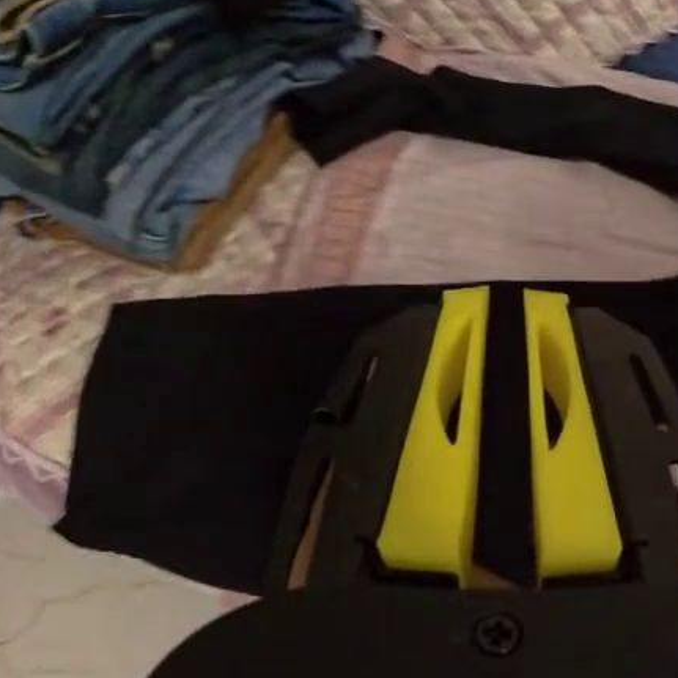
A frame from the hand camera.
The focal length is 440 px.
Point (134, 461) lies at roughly 34.2 centimetres from the camera.
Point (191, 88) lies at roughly 38.8 centimetres from the camera.
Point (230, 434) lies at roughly 32.7 centimetres from the camera.
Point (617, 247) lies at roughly 37.2 centimetres from the camera.
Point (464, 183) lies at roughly 44.5 centimetres from the camera.
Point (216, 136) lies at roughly 44.4 centimetres from the camera.
